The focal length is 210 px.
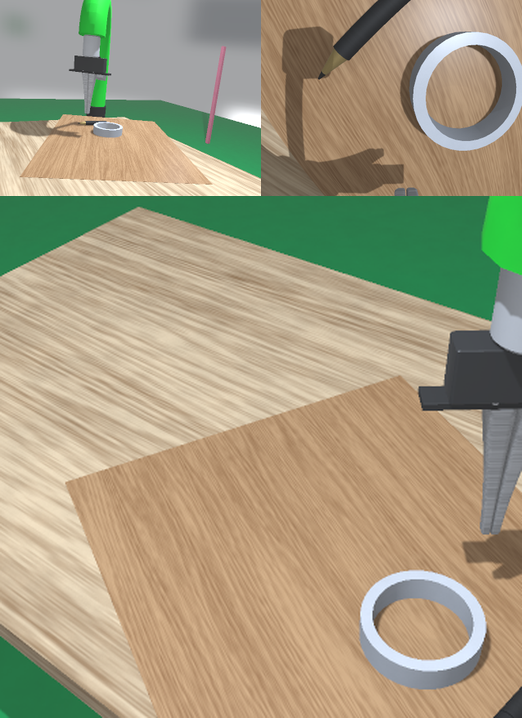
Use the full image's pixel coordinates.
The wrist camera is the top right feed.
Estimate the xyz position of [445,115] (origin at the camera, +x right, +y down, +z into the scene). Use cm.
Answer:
(4.7, 1.5, 18.0)

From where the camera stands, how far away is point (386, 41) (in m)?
0.16

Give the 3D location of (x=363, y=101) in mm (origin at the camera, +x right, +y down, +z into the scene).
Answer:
(-23, 3, 174)

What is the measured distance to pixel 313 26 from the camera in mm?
154

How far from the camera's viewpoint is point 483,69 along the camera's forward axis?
168 millimetres

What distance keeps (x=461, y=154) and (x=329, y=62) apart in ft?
0.48

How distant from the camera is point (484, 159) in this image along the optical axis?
0.645ft

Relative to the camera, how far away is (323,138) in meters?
0.18

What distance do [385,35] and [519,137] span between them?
0.17 metres

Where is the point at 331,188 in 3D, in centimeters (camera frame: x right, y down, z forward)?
(-6.3, 9.4, 20.2)

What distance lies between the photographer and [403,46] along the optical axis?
6.36 inches

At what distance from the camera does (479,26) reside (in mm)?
157

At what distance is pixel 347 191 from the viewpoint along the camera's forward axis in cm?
20.3

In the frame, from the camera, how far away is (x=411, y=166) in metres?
0.20
